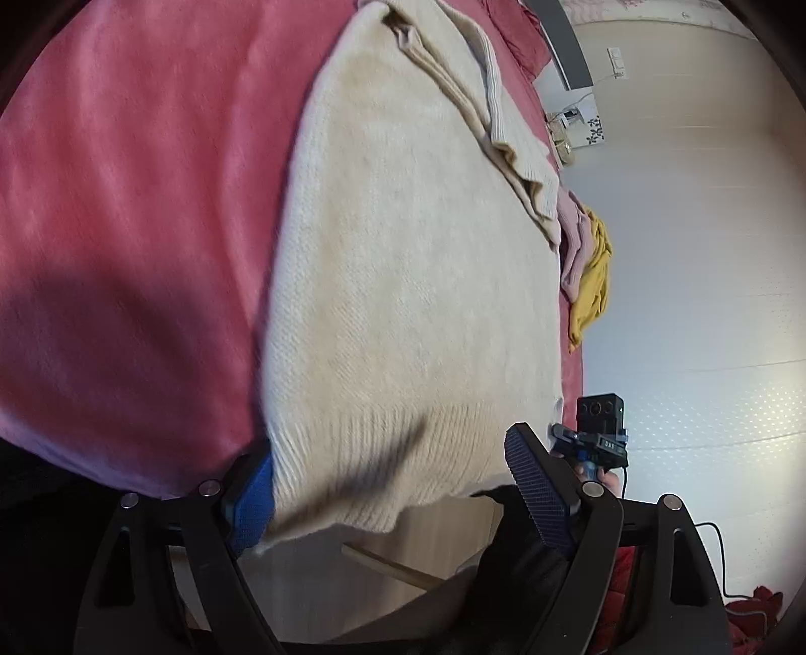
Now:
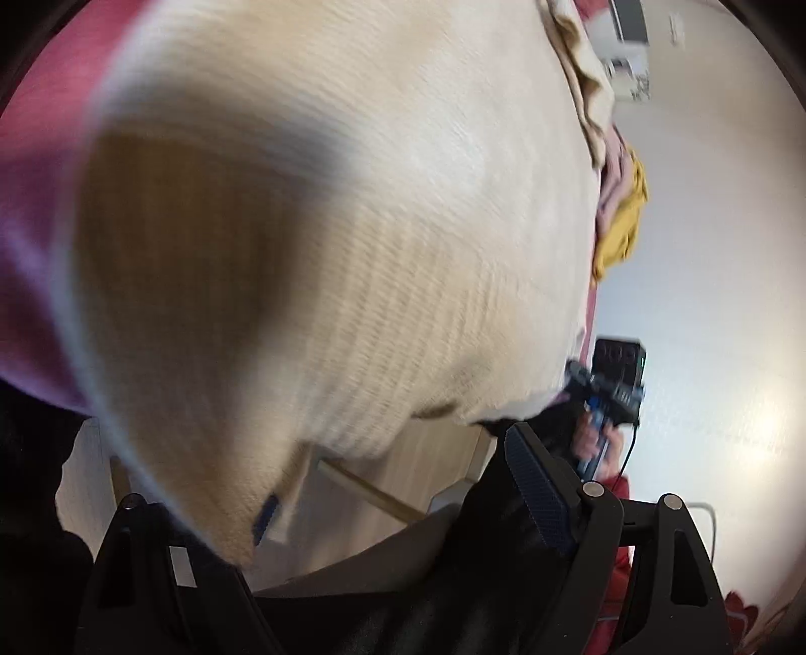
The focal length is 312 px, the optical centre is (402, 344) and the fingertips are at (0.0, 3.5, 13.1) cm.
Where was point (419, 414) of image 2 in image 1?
[419, 496]
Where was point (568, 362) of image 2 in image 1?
[551, 428]
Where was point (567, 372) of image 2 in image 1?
[552, 436]
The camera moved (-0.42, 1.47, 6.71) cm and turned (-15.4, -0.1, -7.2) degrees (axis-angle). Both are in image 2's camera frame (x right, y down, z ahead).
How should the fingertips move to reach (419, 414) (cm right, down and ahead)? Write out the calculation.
Same point in image 1: (419, 496)
Lens distortion: small
Corrected for the turn = (419, 496) rotated by (15.4, 0.1, 7.2) degrees = (406, 403)
Shift in x = 406 - 419 = -13 px
Pixels from centre = 406 - 402 = 4 px
Depth = (focal length * move right - pixels from centre * move ahead) / shift = (312 * (-0.42) - 4 * 6.71) / (-13) = (-131.04 - 26.84) / (-13) = -157.88 / (-13) = 12.1 cm
Right of the camera = (x - centre x) * depth / focal length = (419 - 402) * 12.1 / 312 = 0.7 cm
Down from the camera = (y - centre y) * depth / focal length = (414 - 344) * 12.1 / 312 = 2.7 cm
From the fingertips = (right, down, depth) - fingertips = (0.7, 2.7, 12.1) - (0.0, 3.5, 13.1) = (0.7, -0.8, -1.0) cm
Would the fingertips close on that exact spot? yes
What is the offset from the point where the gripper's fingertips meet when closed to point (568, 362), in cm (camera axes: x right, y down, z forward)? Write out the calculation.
Same point in image 1: (551, 428)
Lens distortion: too large to triangulate
Depth by eye: about 30.8 cm
Right of the camera: about 18.3 cm
Down from the camera: about 2.0 cm
From the fingertips = (right, down, depth) - fingertips = (18.3, 2.0, 30.8) - (0.0, 3.5, 13.1) = (18.3, -1.5, 17.7) cm
Would the fingertips close on that exact spot? no
